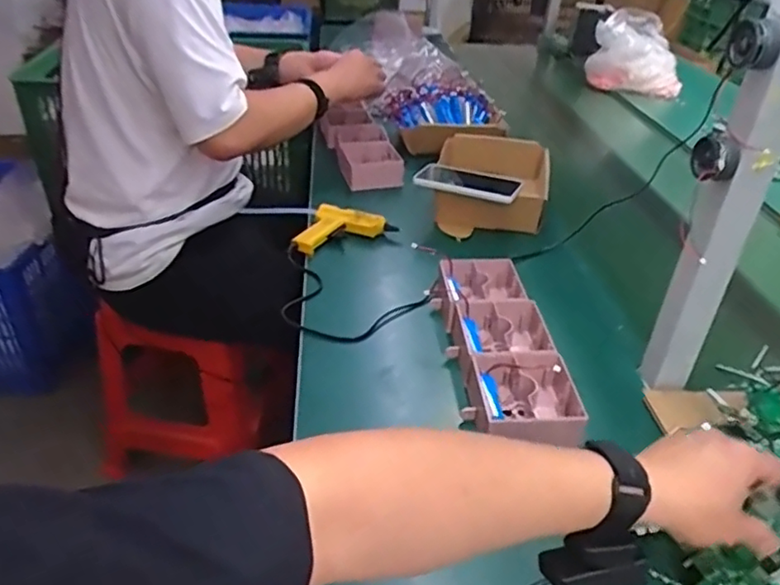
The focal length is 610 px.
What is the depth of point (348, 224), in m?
0.952
